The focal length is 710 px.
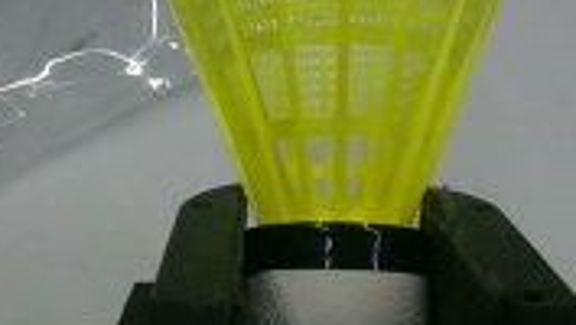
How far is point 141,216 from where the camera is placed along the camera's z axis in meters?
0.219

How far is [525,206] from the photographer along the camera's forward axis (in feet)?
0.772

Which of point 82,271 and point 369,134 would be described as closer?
point 369,134

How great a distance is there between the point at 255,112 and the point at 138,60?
176 millimetres

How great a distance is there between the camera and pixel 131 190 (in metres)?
0.223

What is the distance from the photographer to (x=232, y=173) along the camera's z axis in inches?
9.01

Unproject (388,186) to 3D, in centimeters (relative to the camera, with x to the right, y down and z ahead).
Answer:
(1.2, 0.3, 8.2)

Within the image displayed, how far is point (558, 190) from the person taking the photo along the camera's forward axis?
0.240 metres

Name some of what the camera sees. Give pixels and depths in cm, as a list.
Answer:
- shuttlecock (336,60): 7.8 cm

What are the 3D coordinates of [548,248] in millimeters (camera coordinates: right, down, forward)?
(84, 28, 228)

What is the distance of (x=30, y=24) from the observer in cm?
25.2

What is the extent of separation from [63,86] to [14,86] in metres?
0.016

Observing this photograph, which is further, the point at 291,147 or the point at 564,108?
the point at 564,108

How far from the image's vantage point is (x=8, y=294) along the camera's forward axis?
0.660 ft

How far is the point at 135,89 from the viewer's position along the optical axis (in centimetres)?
24.2

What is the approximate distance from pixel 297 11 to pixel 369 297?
3.3 centimetres
